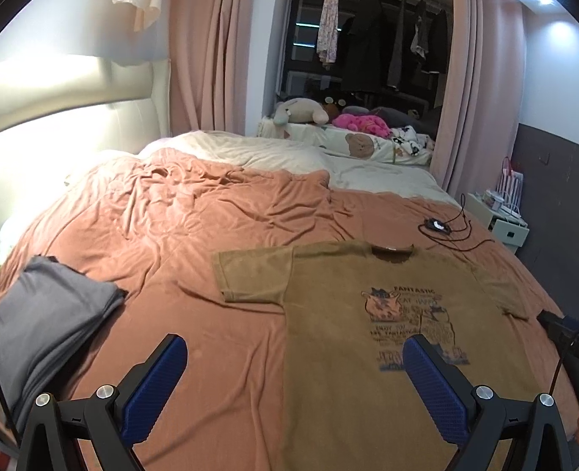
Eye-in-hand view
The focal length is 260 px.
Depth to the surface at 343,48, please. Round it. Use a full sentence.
The estimated depth of the surface at 343,48 from the camera is 1.61m.
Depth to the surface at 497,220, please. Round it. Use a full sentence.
The estimated depth of the surface at 497,220 from the camera is 1.26m.
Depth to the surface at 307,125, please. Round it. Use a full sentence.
The estimated depth of the surface at 307,125 from the camera is 1.59m.
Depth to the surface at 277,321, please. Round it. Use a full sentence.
The estimated depth of the surface at 277,321 from the camera is 0.43m.
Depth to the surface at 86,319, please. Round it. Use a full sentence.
The estimated depth of the surface at 86,319 from the camera is 0.30m.
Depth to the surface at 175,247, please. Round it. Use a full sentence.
The estimated depth of the surface at 175,247 from the camera is 0.60m.
